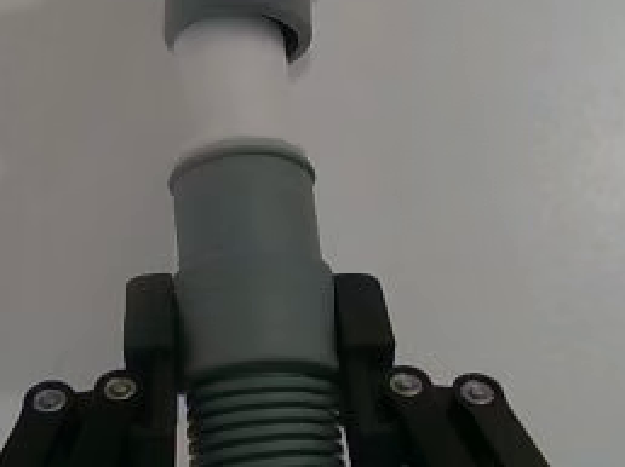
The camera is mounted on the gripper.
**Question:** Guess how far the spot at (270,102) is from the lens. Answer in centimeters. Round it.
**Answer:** 17 cm

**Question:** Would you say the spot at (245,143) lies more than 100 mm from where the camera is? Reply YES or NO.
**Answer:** YES

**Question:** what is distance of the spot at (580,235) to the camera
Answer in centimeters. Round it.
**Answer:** 25 cm

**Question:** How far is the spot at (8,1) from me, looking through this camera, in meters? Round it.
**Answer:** 0.28 m

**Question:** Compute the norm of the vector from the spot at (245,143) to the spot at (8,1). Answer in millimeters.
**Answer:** 157 mm

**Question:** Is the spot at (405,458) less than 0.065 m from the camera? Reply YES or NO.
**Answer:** NO

